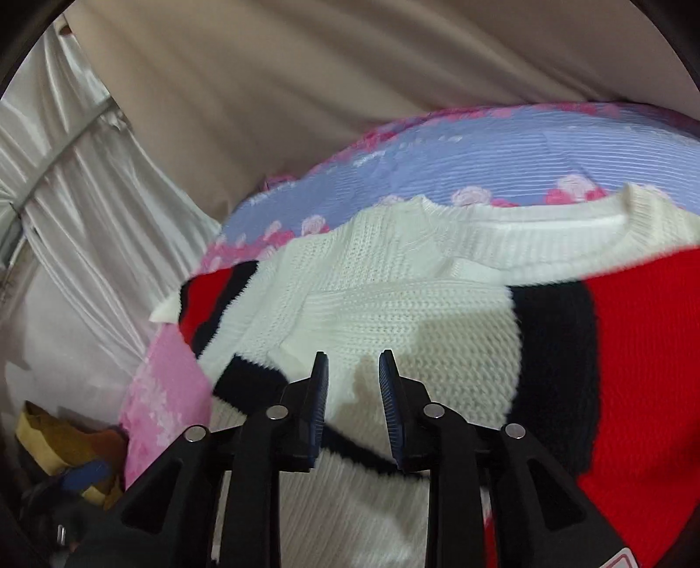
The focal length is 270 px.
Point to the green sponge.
not found
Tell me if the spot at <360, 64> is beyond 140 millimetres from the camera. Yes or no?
yes
